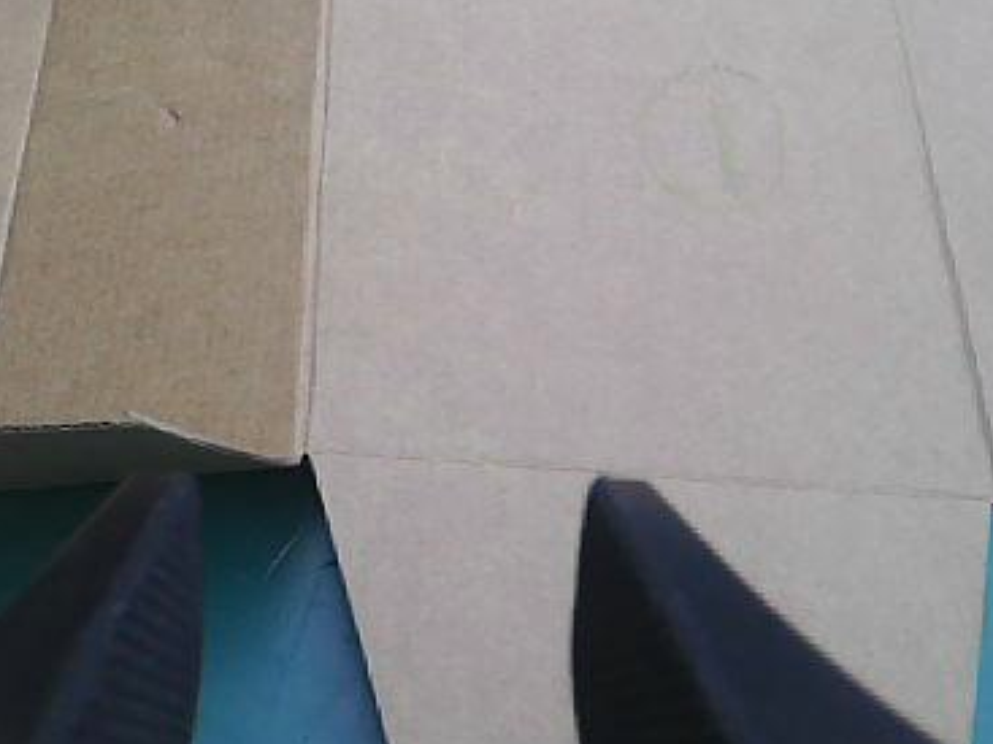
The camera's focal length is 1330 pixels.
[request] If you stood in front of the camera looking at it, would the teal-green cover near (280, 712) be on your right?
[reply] yes
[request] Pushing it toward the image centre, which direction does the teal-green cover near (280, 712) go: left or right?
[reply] right
